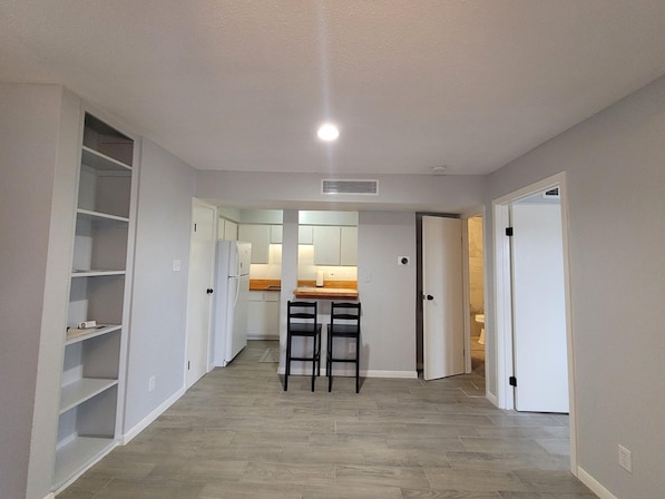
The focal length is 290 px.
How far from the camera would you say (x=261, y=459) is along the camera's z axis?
2.08m

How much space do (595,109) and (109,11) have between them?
2541 millimetres

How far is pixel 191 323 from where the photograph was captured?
10.6 feet

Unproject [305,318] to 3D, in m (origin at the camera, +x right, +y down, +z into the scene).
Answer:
(-0.30, 0.77, 3.30)

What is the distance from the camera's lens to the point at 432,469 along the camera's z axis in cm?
198

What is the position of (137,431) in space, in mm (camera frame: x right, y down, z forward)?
(-1546, 1446, 2376)

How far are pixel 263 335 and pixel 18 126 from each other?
415cm

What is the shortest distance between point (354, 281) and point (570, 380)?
10.8 ft

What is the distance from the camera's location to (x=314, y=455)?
6.97ft

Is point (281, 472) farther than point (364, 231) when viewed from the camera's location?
No

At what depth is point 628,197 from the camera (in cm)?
157

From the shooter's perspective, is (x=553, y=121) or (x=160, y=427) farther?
(x=160, y=427)

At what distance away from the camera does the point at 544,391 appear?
2.76 meters

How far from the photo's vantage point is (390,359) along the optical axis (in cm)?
363

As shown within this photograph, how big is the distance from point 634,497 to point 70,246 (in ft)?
11.3

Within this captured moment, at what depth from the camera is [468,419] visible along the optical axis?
104 inches

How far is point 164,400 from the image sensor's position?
107 inches

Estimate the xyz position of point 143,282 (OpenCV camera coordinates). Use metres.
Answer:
(-1.52, 0.26, 2.39)

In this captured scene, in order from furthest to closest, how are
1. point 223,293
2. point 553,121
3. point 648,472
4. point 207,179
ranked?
point 223,293 > point 207,179 > point 553,121 > point 648,472

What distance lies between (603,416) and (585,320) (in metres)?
0.56

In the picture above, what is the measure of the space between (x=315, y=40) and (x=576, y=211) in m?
1.95

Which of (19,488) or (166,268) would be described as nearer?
(19,488)

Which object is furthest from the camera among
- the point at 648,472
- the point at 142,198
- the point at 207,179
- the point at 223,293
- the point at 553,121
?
the point at 223,293
